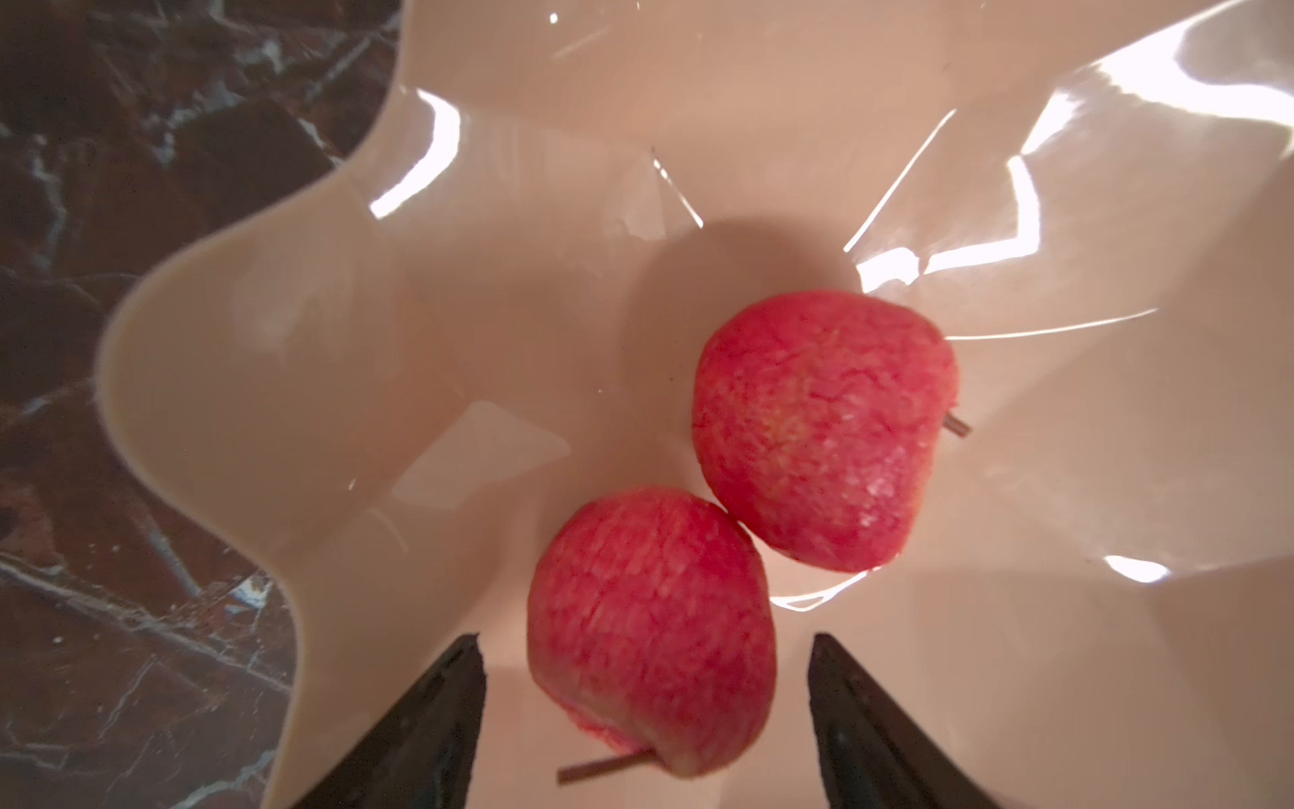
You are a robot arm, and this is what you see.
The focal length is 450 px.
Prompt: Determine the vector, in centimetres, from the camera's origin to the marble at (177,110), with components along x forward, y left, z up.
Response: (12.4, 12.7, 7.4)

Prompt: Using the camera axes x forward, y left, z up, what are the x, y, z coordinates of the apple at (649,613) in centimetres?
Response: (8.1, -0.1, -3.5)

